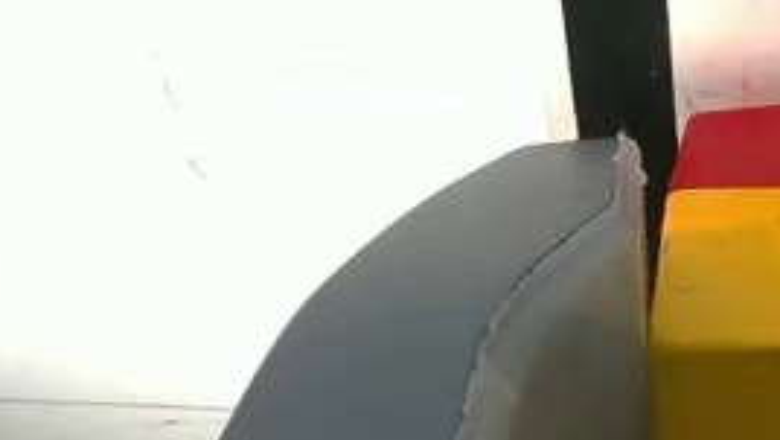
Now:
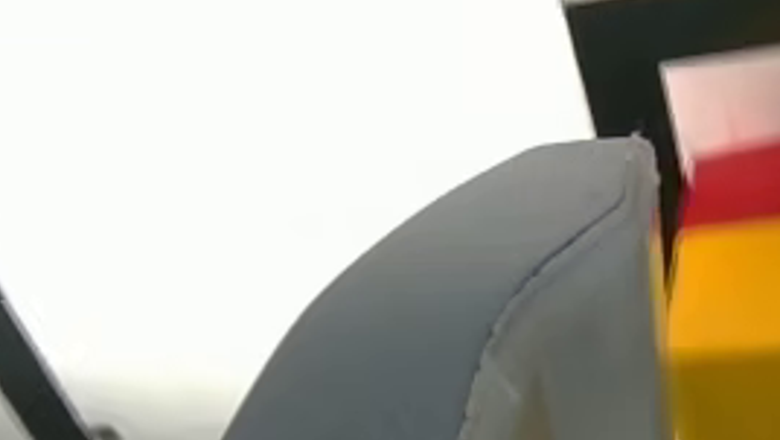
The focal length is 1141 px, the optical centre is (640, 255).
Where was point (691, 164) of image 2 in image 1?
[686, 121]
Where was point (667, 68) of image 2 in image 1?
out of view
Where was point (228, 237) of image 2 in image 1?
[91, 149]
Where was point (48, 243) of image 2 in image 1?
out of view
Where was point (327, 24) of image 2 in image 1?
out of view
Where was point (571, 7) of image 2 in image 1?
out of view
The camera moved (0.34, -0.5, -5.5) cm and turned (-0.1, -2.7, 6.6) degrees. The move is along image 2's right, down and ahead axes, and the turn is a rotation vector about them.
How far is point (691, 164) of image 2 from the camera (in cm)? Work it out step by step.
Match in image 1: (686, 121)
Lens distortion: small
With the camera's turn undone = (686, 121) rotated by (0.1, 2.7, -6.6) degrees = (724, 111)
Disparity in y = 111 − 164 = -53 px
Pixels from centre = 111 − 255 = -144 px
Depth = (focal length × move down − pixels from centre × move ahead) / disparity = (1141 × (-0.5) − (-144) × (-5.5)) / (-53) = (-570.5 − 792) / (-53) = -1362.5 / (-53) = 25.7 cm
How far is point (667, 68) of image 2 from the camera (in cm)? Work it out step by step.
Match in image 1: out of view, so can't triangulate
Depth by eye ≈ 24.4 cm
